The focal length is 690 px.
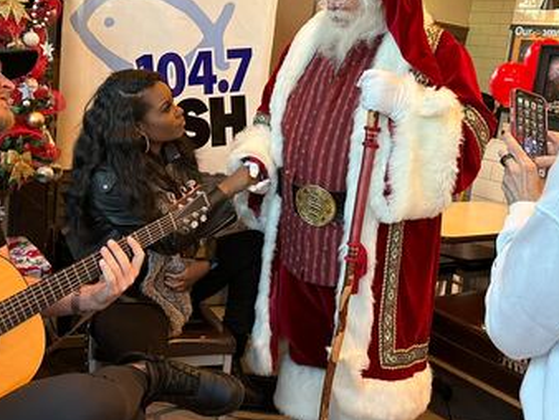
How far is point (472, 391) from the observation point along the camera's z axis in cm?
341

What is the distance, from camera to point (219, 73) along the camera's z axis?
324 cm

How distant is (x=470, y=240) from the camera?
309 cm

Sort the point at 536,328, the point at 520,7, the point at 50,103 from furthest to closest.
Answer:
the point at 520,7 > the point at 50,103 > the point at 536,328

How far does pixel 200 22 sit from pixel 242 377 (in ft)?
5.27

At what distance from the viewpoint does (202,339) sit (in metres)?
2.25

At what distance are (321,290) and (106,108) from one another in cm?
93

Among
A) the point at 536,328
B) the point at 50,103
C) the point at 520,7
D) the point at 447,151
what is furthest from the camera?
the point at 520,7

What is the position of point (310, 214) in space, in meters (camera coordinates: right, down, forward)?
(0.09, 0.01, 2.13)

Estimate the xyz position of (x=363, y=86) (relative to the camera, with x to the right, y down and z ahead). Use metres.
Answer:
(0.24, -0.35, 1.94)

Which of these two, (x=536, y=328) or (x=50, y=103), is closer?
(x=536, y=328)

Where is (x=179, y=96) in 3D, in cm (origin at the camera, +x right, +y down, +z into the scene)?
(-46, -53, 316)

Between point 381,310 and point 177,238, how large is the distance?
0.65 metres

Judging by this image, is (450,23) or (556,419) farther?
(450,23)

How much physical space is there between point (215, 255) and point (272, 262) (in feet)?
1.93

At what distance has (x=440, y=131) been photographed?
2.01 m

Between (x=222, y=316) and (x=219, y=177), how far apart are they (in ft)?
3.02

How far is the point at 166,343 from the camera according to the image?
2.17 meters

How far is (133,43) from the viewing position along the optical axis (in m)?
3.00

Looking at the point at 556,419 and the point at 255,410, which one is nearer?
the point at 556,419

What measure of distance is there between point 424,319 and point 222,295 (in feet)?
5.49

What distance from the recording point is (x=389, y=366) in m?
2.14

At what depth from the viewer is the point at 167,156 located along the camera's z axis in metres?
2.43
